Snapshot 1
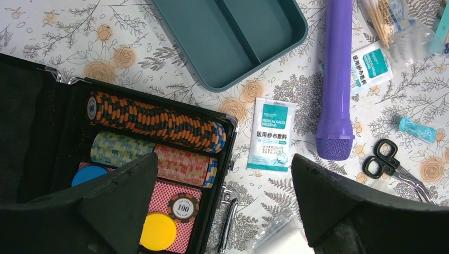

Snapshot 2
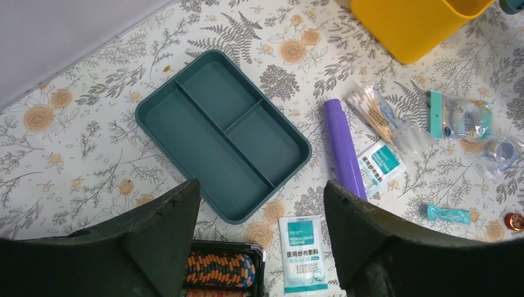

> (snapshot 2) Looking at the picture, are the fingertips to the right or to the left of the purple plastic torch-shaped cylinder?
left
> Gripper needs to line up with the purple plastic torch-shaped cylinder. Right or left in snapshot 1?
right
